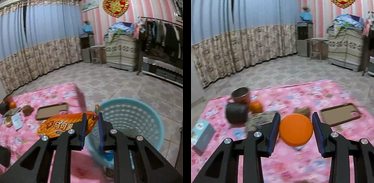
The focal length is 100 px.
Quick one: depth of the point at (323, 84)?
0.48m
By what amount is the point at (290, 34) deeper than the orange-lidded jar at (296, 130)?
2.55m
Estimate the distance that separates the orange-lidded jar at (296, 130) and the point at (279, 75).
1.76m
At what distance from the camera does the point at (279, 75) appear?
1.83m
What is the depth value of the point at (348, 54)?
1.65m
